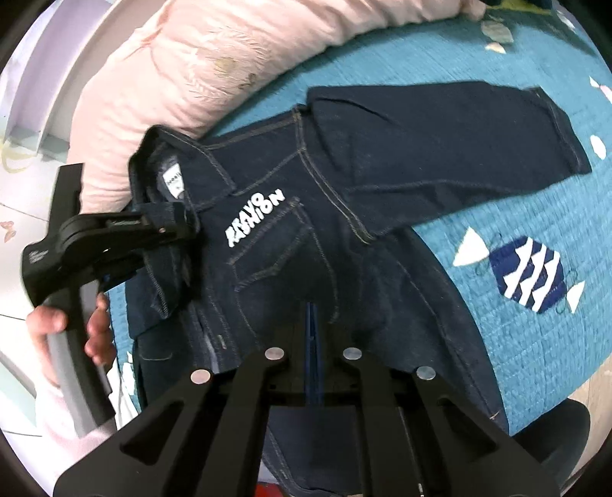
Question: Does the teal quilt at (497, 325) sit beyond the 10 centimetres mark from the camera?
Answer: Yes.

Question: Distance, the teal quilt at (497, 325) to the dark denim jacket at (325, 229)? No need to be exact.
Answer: 18 centimetres.

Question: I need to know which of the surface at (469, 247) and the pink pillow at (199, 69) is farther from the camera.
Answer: The pink pillow at (199, 69).

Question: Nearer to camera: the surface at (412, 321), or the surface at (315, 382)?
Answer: The surface at (315, 382).

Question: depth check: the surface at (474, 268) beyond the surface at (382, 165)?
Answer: No.

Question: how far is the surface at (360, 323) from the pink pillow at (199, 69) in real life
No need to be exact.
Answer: 34 centimetres.

